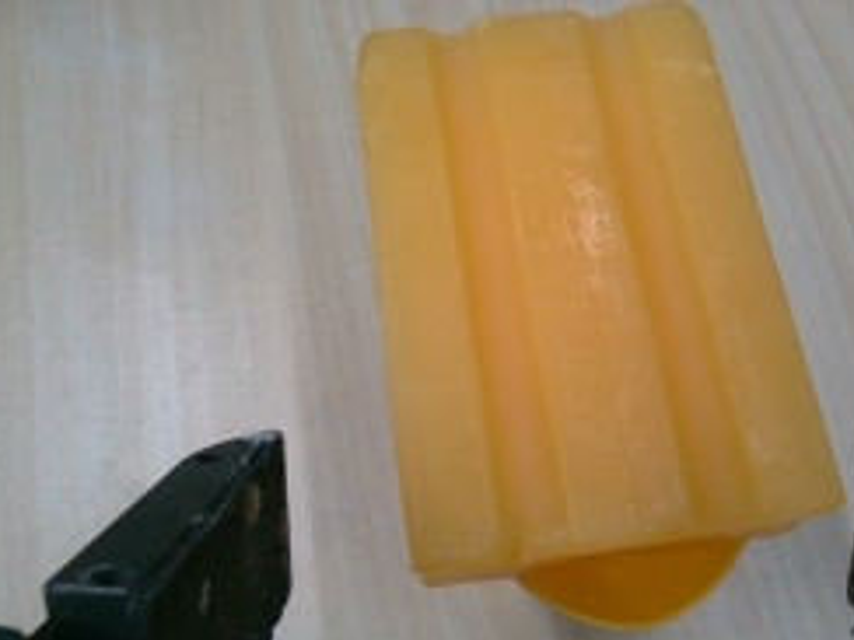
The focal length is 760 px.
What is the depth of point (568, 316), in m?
0.13
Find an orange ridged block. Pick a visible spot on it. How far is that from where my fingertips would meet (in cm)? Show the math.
Where the fingertips would meet: at (556, 463), depth: about 11.2 cm
Orange ridged block: at (614, 435), depth: about 12.5 cm
Forward = object depth - fingertip depth = 12.5 - 11.2 = 1.3 cm
Right of the fingertips: about 1.1 cm
Down from the fingertips: about -0.4 cm
Total distance = sqrt(forward^2 + right^2 + down^2) = sqrt(1.3^2 + 1.1^2 + (-0.4)^2) = 1.7 cm
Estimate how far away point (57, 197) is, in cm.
23.9
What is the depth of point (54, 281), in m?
0.23
